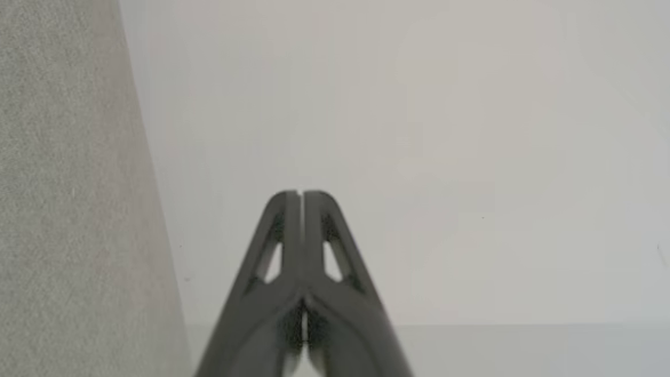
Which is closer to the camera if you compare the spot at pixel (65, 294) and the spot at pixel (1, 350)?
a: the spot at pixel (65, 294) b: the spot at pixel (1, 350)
b
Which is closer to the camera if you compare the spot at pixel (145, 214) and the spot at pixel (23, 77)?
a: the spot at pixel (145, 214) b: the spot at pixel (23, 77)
b
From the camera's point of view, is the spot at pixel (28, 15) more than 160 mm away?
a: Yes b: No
a
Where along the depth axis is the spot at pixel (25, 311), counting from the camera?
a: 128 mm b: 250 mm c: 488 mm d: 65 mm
b
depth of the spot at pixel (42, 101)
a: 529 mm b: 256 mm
b
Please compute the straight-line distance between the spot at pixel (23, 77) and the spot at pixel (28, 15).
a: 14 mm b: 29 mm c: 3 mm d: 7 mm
b
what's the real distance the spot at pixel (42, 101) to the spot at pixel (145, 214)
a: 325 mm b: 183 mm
b
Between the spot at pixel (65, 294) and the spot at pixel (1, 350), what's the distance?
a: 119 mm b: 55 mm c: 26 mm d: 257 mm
b
